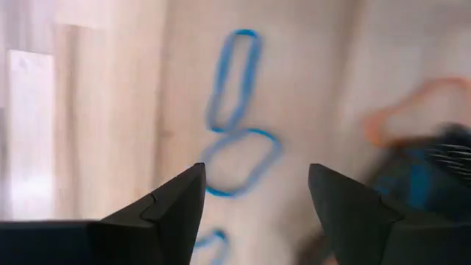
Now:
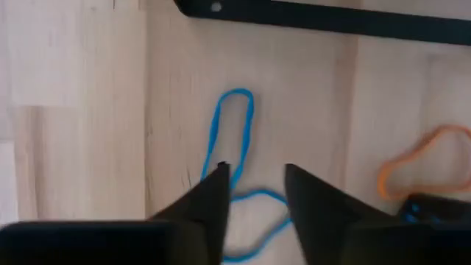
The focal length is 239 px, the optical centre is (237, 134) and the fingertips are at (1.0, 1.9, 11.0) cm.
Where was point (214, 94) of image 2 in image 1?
[224, 33]
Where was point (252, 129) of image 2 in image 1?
[254, 70]
